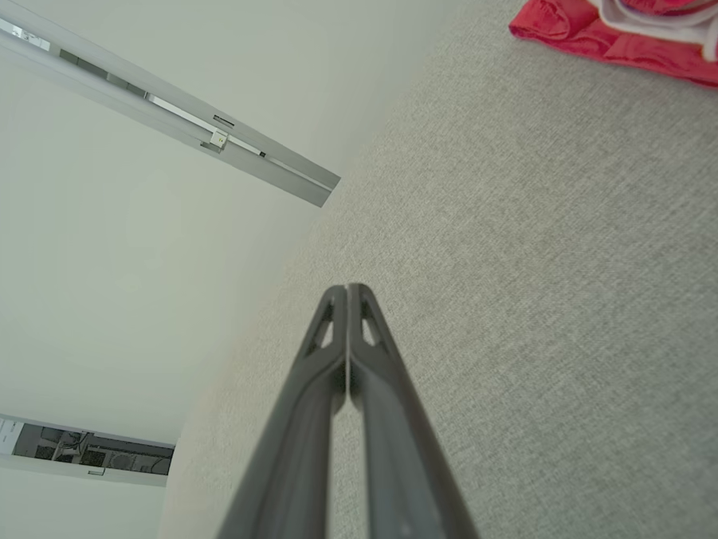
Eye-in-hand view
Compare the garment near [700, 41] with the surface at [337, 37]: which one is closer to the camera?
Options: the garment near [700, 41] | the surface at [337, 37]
the garment near [700, 41]
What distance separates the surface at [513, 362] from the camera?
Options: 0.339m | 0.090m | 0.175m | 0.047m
0.175m
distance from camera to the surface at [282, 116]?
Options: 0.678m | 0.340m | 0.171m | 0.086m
0.678m
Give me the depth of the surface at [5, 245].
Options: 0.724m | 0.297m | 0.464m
0.724m
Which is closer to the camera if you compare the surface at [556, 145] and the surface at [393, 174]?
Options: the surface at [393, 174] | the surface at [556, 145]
the surface at [556, 145]
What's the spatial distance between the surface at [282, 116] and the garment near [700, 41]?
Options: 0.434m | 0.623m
0.623m
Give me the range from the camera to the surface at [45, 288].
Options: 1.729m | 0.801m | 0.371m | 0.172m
0.801m
